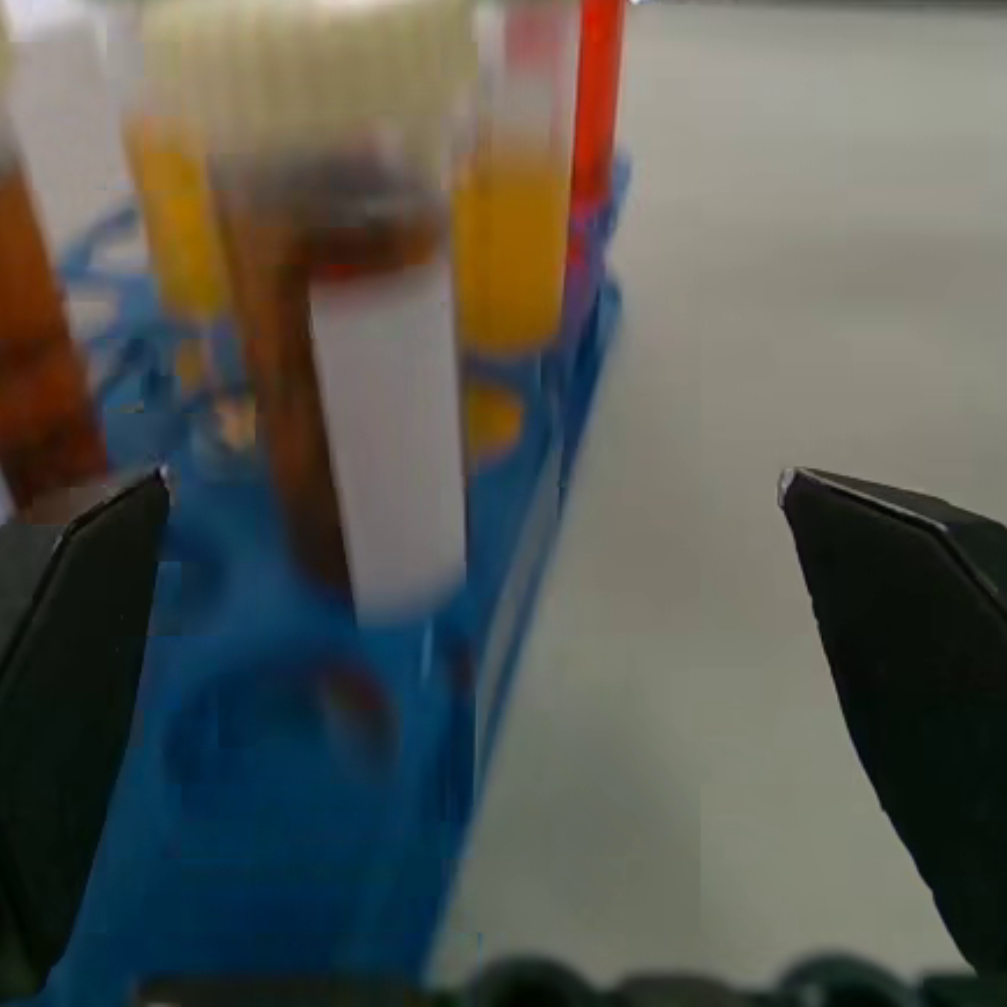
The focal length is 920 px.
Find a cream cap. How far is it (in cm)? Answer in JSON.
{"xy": [298, 56], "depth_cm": 9.5}
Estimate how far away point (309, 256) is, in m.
0.106
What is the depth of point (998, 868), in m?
0.068
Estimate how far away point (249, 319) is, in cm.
11.7
